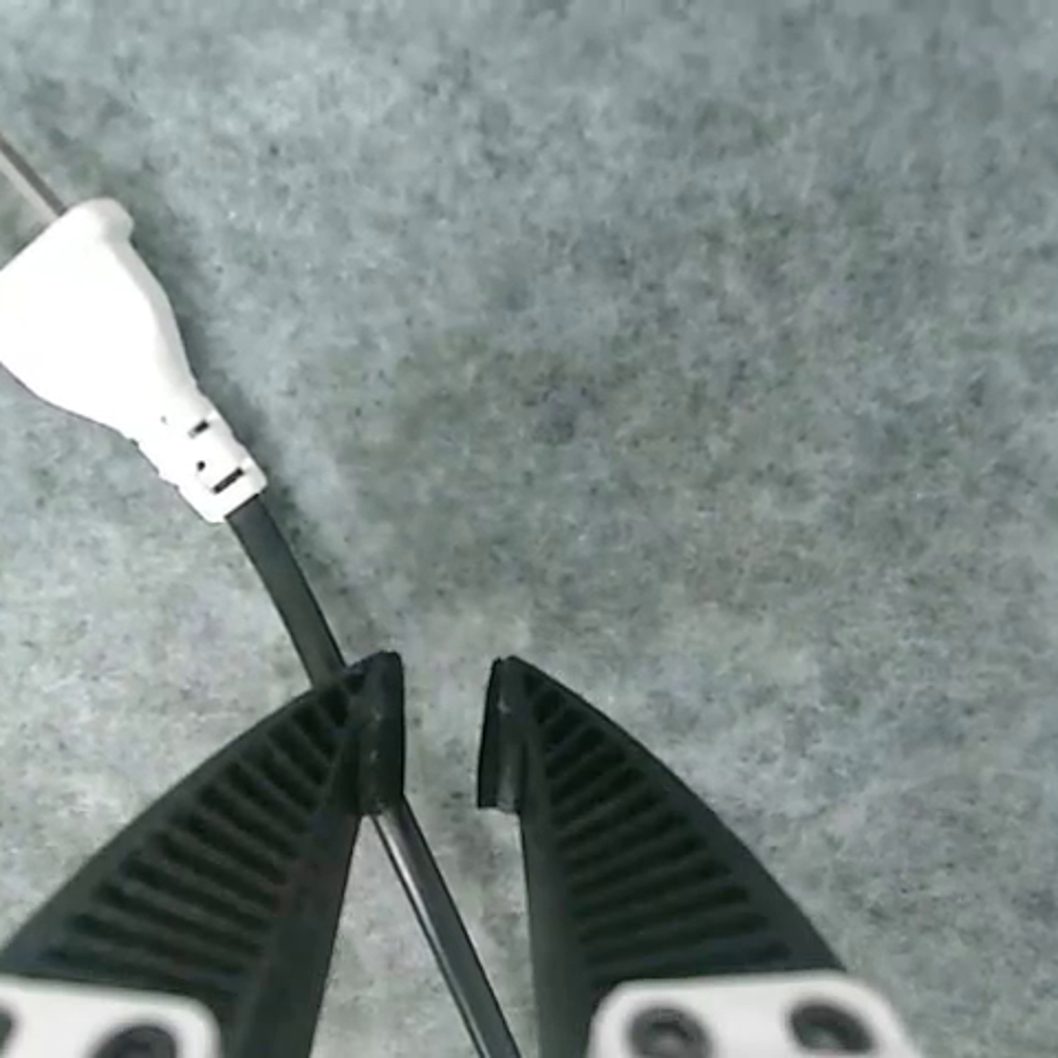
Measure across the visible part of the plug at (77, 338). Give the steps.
Physical size ≈ 2.1 cm
Edge pixels: (38, 395), (136, 254)
Size in the image = √((136 − 38)² + (395 − 254)²) = 172 px
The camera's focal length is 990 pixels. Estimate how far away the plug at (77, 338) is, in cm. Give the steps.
Depth = focal length × physical size / size in the image = 990 × 2.1 / 172 = 12.1 cm
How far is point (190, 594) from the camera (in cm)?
13.6
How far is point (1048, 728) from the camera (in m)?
0.136
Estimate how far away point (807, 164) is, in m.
0.123
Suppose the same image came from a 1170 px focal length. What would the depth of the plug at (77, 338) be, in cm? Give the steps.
Depth = focal length × physical size / size in the image = 1170 × 2.1 / 172 = 14.3 cm
